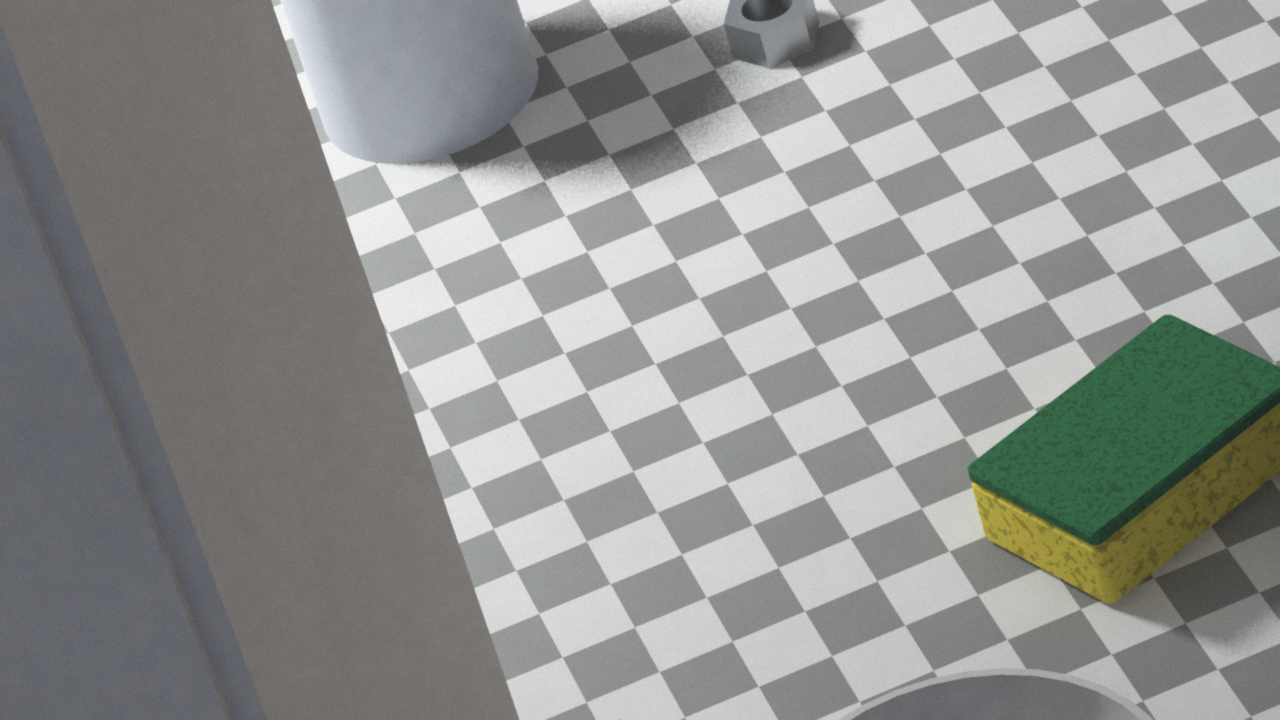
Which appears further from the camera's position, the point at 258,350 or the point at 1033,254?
the point at 1033,254

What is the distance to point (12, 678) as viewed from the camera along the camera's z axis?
51.36 inches

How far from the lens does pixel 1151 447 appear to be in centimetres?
182.7

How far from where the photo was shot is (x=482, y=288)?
6.713 feet

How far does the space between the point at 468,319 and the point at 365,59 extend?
0.124 m

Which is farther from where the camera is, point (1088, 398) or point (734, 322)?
point (734, 322)

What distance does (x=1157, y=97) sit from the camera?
6.683 feet

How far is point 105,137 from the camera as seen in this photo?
1.260 meters

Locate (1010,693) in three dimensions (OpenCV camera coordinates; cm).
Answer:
(11.9, 10.7, 175.2)

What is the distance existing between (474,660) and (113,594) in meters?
0.283

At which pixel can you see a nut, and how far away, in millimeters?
[770,30], 2103 millimeters

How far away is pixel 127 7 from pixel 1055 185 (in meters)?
0.761

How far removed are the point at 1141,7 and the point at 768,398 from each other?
0.247m

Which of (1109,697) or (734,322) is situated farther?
(734,322)

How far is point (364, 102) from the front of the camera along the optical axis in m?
2.108

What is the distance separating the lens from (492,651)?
1585mm

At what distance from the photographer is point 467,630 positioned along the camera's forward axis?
1556 mm

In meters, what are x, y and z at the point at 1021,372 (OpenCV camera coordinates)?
(0.135, 0.004, 1.929)
